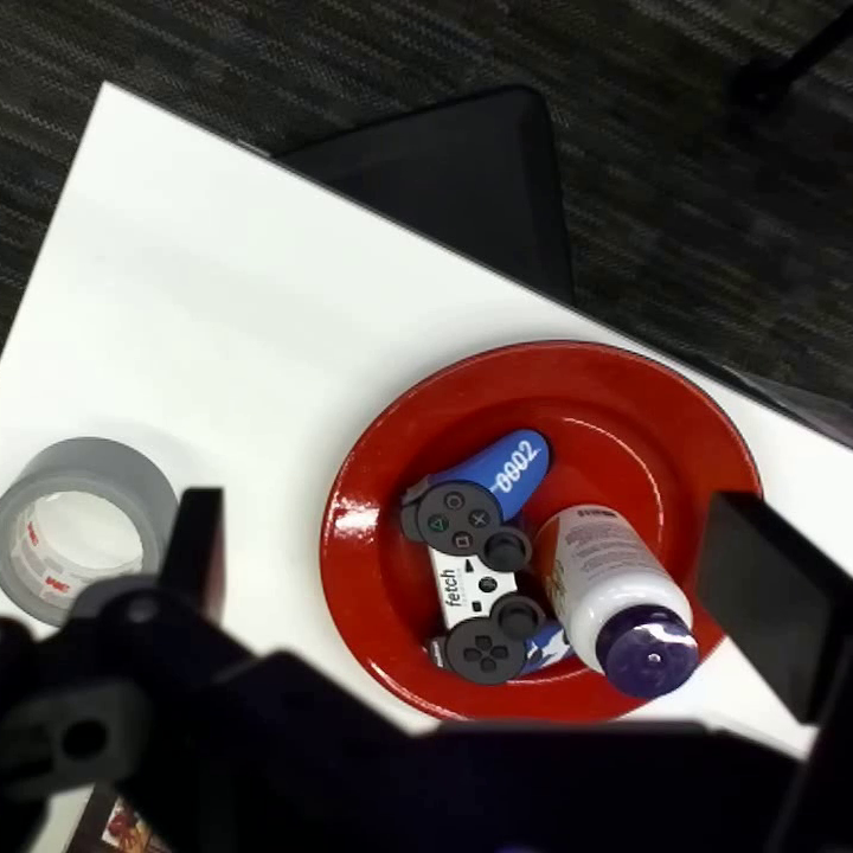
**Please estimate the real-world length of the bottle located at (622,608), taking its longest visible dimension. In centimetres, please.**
12.0 cm

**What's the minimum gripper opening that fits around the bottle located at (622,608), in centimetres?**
6.3 cm

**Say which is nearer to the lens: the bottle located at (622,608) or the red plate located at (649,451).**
the bottle

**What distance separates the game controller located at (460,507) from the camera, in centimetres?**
48.3 cm

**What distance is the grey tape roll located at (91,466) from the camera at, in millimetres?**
489 mm

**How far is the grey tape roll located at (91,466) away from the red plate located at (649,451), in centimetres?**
32.7 cm

